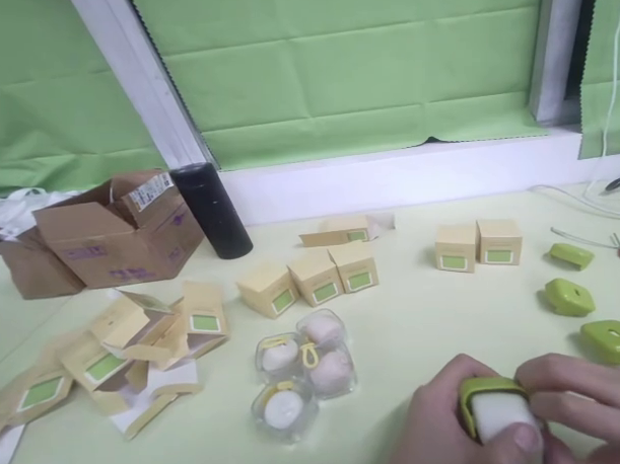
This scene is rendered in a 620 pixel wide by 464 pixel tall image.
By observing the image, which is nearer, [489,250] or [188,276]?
[489,250]

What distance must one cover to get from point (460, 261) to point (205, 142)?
56.9 centimetres

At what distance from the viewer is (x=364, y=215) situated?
0.58 metres

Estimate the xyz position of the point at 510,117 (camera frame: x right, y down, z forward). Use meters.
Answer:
(0.419, -0.315, 0.595)

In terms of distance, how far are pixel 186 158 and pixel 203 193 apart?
21.5 centimetres

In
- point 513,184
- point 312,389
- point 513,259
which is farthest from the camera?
point 513,184

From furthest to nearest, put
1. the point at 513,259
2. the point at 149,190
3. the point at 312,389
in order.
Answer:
the point at 149,190 → the point at 513,259 → the point at 312,389

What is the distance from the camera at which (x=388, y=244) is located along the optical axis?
0.56 metres

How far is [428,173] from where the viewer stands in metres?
0.61

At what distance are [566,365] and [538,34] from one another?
69.9cm

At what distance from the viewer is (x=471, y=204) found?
1.998 feet

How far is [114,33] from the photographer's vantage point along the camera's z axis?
0.49 m

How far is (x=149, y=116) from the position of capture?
0.61m

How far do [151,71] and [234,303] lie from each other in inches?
20.88

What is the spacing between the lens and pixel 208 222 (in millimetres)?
552

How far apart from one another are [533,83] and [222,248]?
722 millimetres

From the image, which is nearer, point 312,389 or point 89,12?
point 312,389

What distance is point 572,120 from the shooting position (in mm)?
579

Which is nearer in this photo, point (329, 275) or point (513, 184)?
point (329, 275)

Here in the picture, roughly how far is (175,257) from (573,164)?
31.46 inches

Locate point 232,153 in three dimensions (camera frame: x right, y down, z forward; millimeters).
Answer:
(-163, -223, 681)

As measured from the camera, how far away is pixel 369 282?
0.47 m

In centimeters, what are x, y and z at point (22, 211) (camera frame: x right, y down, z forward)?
(-47.4, -5.3, 59.5)
